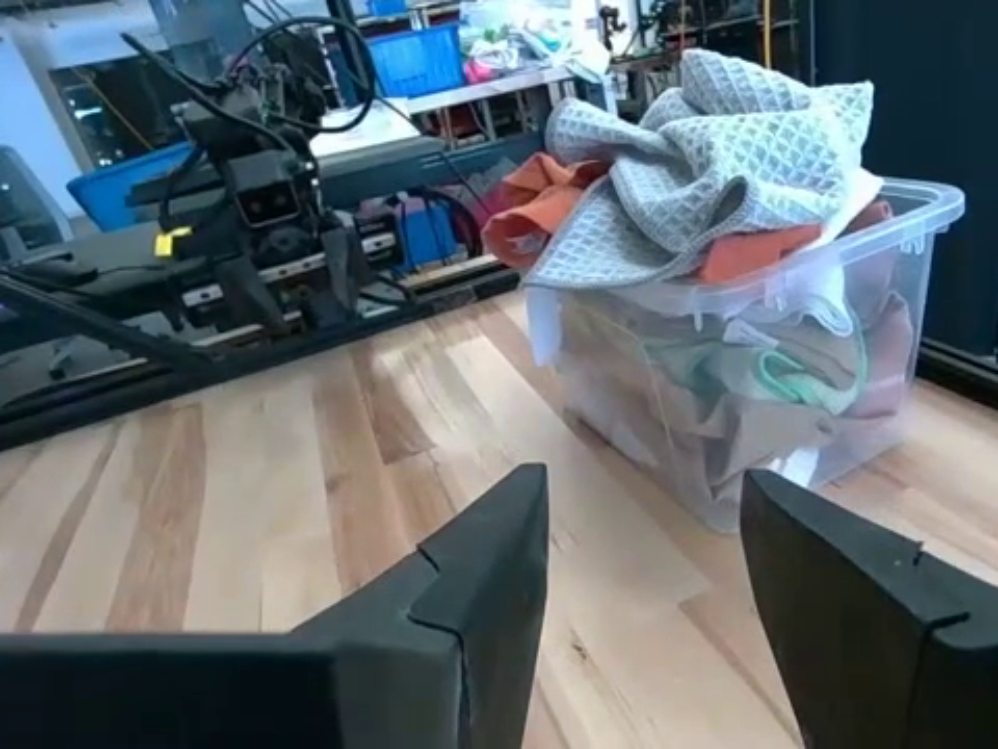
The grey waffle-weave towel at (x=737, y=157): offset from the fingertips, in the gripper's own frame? 5.6 centimeters to the right, 4.3 centimeters up, 21.0 centimeters forward
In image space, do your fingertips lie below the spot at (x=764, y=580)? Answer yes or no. no
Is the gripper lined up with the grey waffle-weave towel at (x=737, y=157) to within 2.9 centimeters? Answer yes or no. no
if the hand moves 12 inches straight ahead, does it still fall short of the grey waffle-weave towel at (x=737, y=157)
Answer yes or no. no
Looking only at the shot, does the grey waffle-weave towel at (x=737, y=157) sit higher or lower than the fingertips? higher
